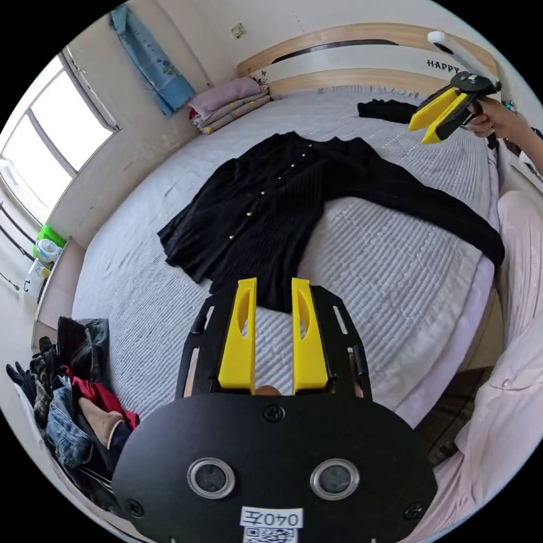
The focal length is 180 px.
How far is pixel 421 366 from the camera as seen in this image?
0.450 feet

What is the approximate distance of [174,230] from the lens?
464mm

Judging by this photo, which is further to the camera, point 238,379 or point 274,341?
point 274,341

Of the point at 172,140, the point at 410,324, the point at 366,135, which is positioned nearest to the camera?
the point at 410,324

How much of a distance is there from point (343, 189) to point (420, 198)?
0.465 feet

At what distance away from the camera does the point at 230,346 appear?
2.95 inches

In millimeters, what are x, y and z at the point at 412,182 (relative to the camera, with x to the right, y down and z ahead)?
(253, -163, 234)

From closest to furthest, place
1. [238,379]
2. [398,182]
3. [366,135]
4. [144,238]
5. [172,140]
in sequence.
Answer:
[238,379], [398,182], [366,135], [144,238], [172,140]

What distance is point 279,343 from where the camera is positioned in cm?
21.4

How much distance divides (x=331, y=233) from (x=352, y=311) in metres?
0.127

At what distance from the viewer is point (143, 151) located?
1206 millimetres

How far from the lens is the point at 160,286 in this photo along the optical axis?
1.216 ft

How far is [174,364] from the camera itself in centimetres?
25.0

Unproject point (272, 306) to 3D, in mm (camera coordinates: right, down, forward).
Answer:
(1, 47, 237)

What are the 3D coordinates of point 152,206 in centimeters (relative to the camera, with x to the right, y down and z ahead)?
(-57.5, -31.3, 71.6)

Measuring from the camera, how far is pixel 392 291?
19.1 cm

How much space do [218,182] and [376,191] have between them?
1.320 feet

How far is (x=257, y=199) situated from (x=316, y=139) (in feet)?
1.145

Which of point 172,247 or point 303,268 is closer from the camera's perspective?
point 303,268

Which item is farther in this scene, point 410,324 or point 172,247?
point 172,247

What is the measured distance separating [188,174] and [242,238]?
67.2 cm

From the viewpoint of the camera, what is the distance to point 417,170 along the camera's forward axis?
0.267 meters

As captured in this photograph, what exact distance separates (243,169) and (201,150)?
758mm
